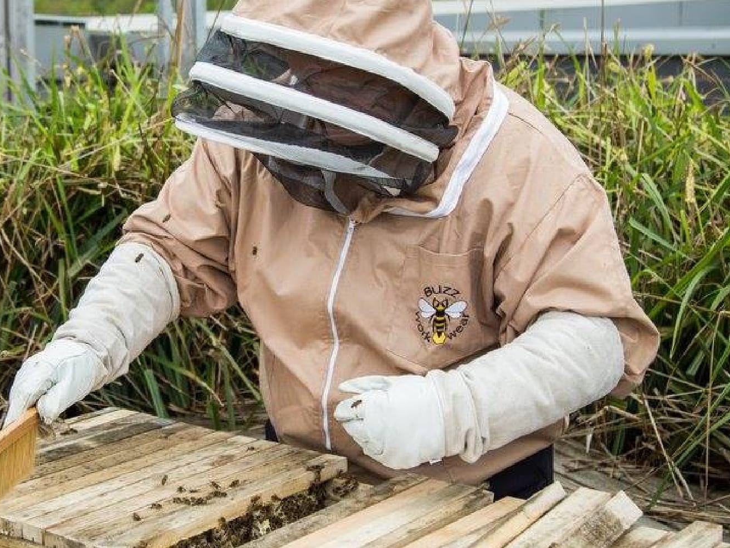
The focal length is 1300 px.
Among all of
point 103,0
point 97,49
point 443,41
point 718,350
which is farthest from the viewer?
point 103,0

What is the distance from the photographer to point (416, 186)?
1.97 m

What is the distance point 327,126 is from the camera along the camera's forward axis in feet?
6.38

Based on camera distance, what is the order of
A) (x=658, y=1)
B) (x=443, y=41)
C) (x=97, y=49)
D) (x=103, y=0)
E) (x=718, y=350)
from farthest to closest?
(x=103, y=0), (x=658, y=1), (x=97, y=49), (x=718, y=350), (x=443, y=41)

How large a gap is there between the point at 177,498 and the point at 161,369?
1.68 meters

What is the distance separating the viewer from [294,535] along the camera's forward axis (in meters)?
1.68

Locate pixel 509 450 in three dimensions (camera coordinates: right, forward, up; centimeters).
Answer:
(24, 218, -29)

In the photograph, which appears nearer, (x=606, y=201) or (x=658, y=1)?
(x=606, y=201)

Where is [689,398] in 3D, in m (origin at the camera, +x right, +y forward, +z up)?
(0.75, 3.11, -0.29)

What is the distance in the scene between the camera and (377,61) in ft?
5.91

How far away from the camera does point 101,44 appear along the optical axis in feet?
17.1

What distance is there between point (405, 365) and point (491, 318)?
0.56ft

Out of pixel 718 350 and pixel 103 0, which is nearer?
pixel 718 350

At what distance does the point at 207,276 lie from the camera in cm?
236

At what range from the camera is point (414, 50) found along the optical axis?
1.88m

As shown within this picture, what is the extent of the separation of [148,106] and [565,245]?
203 centimetres

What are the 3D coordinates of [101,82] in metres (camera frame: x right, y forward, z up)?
(-0.79, 3.86, 0.57)

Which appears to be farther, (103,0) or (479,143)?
(103,0)

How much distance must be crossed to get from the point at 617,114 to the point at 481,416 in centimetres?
200

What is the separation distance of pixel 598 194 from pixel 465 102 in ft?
0.82

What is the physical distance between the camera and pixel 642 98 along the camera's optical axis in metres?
3.72

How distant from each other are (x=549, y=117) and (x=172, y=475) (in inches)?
83.8

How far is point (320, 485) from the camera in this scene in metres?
1.97
